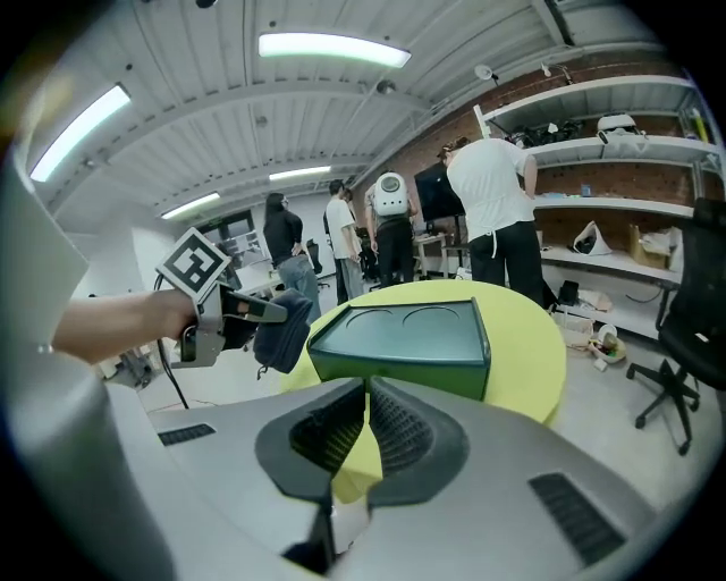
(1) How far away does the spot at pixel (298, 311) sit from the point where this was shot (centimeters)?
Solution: around 29.3 cm
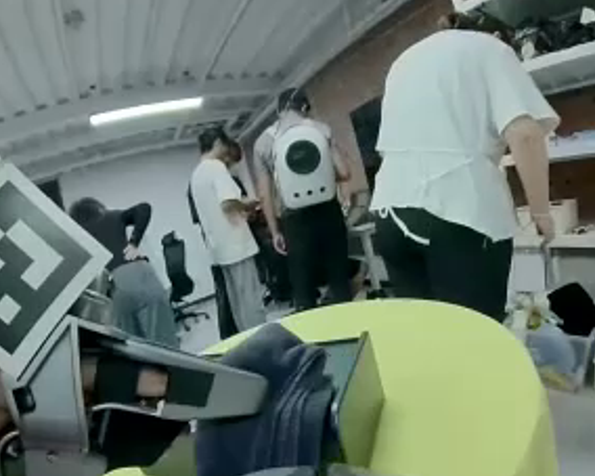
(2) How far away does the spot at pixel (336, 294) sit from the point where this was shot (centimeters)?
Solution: around 206.4 cm
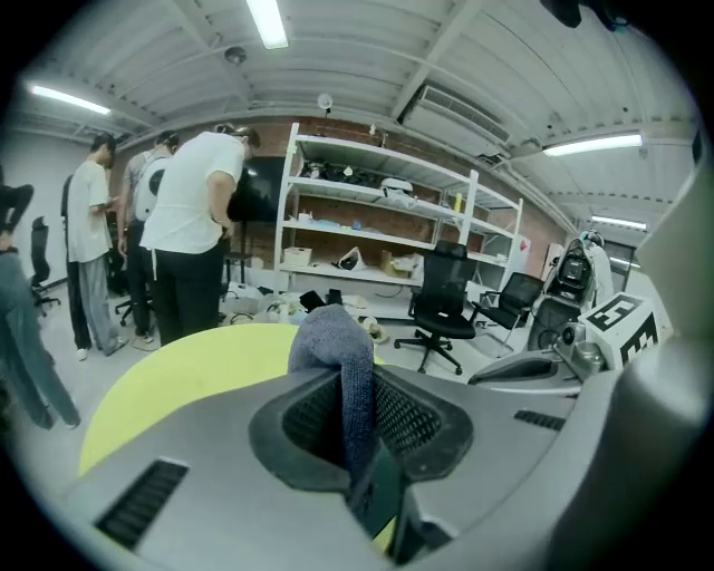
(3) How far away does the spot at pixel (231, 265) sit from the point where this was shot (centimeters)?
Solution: around 207.5 cm
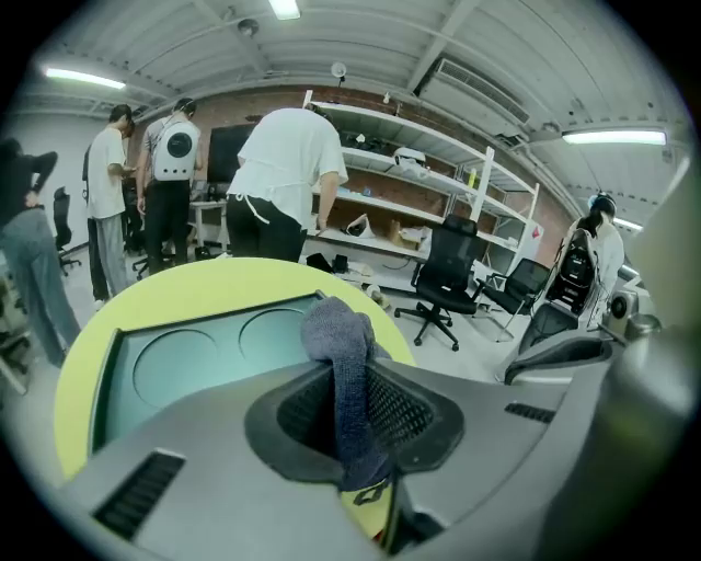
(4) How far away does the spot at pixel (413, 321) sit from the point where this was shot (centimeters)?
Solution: around 168.6 cm
